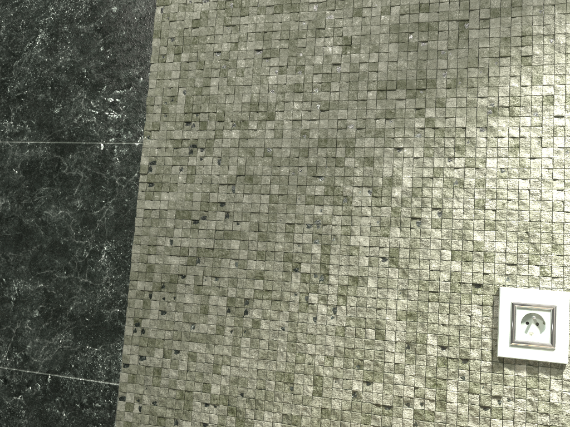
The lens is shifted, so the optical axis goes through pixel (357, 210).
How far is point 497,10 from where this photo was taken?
3.21ft

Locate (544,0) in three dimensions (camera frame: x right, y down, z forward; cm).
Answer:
(37, -41, 96)

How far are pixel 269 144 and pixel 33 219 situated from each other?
633mm

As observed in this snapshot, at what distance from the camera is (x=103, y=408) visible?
3.57 feet

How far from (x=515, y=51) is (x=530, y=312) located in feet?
1.66

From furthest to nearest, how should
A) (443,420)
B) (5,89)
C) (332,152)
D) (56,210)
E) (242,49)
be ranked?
1. (5,89)
2. (56,210)
3. (242,49)
4. (332,152)
5. (443,420)

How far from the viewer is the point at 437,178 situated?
0.97 m

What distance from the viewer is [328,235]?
3.31 ft

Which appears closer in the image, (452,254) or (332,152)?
(452,254)

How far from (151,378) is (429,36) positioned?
0.94m

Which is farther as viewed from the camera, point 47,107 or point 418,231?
point 47,107

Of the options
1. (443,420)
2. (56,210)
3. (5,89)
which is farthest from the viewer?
(5,89)

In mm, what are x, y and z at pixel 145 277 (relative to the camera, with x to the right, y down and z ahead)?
(-480, 152, 1096)

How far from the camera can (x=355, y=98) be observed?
1026 millimetres

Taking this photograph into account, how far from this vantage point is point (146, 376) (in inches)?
42.1

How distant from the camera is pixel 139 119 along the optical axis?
115 centimetres

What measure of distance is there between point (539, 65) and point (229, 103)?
66 centimetres

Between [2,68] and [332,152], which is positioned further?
[2,68]

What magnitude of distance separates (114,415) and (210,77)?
2.59 ft

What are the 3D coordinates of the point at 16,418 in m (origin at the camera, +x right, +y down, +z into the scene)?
(-0.80, 0.49, 1.14)

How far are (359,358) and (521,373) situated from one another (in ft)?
1.01

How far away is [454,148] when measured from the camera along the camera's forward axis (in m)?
0.97

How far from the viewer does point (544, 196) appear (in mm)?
919
